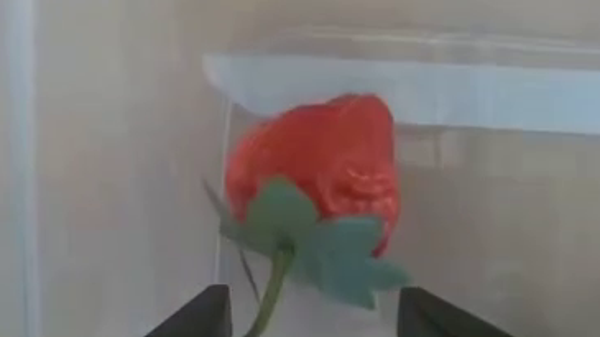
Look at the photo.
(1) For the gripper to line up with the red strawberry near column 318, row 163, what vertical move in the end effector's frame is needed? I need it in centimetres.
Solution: up by 3.3
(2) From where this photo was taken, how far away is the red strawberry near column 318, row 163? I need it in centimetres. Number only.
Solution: 10.0
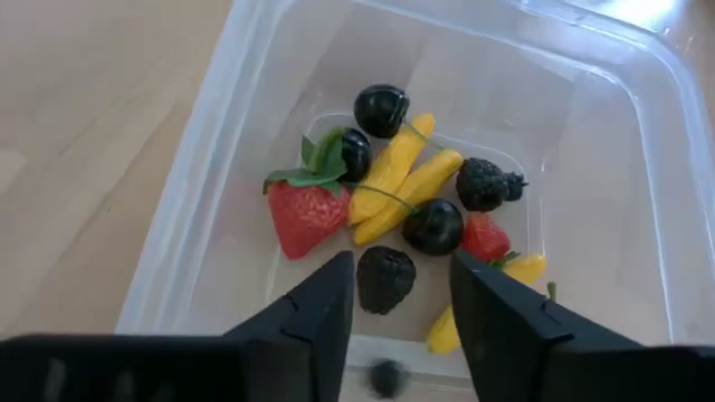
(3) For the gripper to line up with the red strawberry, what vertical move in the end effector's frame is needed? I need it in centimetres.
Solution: up by 0.8
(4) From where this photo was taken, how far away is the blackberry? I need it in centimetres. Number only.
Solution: 13.4
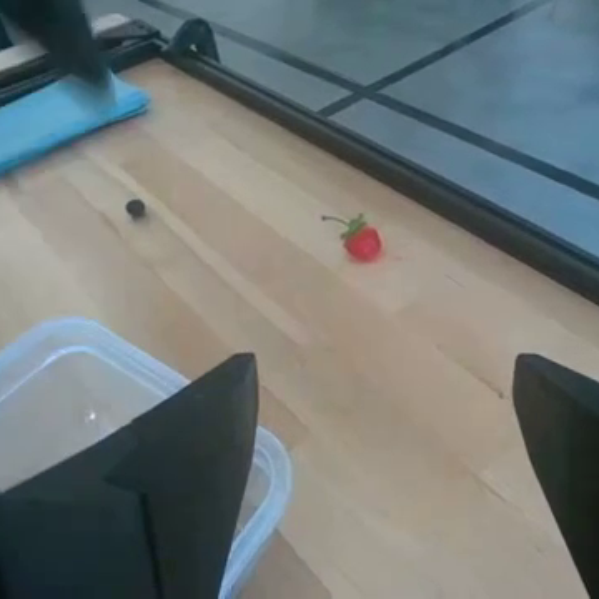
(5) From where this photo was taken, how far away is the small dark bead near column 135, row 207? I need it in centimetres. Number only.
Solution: 46.5
